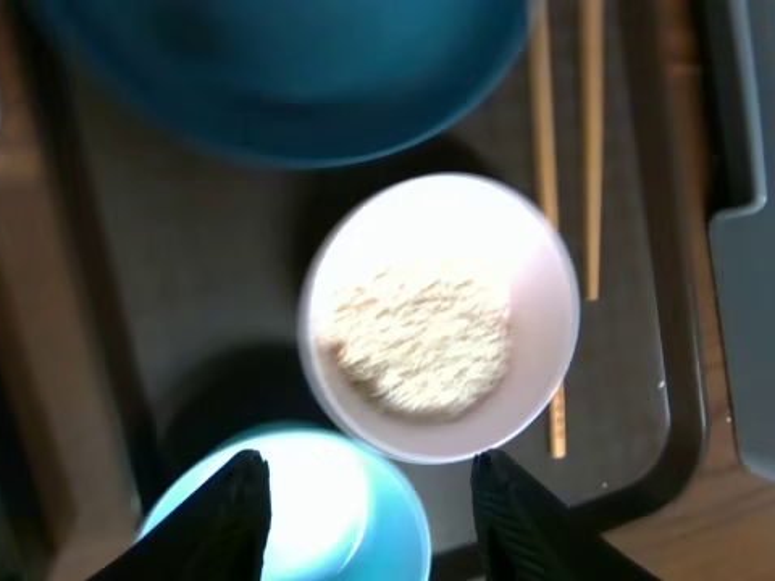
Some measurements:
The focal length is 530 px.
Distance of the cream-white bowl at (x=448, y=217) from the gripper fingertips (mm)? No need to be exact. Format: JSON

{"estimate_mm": 162}

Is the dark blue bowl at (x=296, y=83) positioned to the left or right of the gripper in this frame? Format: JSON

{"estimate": "left"}

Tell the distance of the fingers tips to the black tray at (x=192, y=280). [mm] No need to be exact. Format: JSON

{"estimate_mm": 165}

